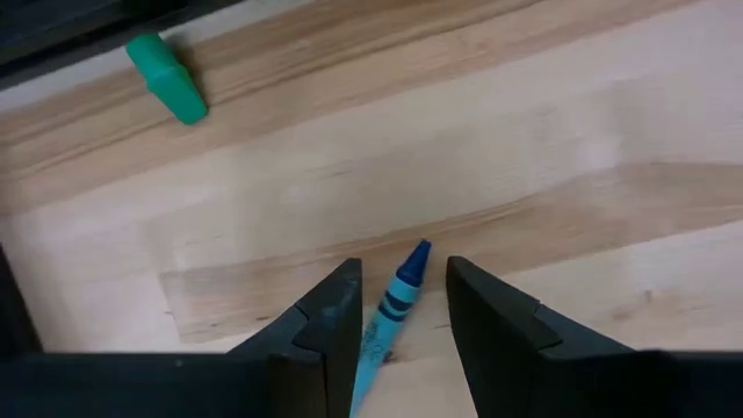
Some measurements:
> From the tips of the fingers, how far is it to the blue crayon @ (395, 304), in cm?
1.0 cm
